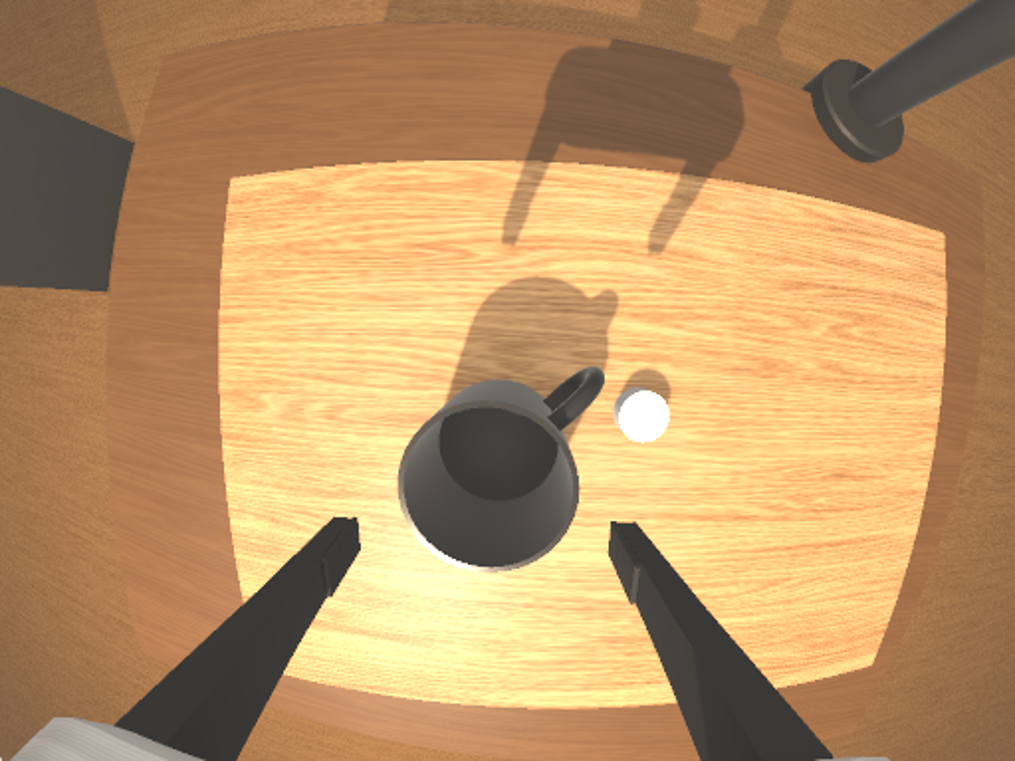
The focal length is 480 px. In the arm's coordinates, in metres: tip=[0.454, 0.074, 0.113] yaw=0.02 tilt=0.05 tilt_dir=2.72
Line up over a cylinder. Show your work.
Cylinder: pixel (641, 415)
Spot straight below the gripper: (505, 427)
Error right in the image ≈ 0.086 m
Error up in the image ≈ 0.012 m
Image right, in the arm's axes = (cos(yaw), sin(yaw)) = (cos(0.02), sin(0.02)) = (1.000, 0.020)
Image up, in the arm's axes = (-sin(yaw), cos(yaw)) = (-0.020, 1.000)
Move = error right · image right + error up · image up = 0.086 · (1.000, 0.020) + 0.012 · (-0.020, 1.000) = (0.086, 0.014) m
Goal = tip + move = (0.454, 0.074) + (0.086, 0.014) = (0.540, 0.088) m
Length of the move = √(0.086² + 0.014²) = 0.087 m
Lined up before the move (within 0.02 m)? 0.087 ≥ 0.02, so no
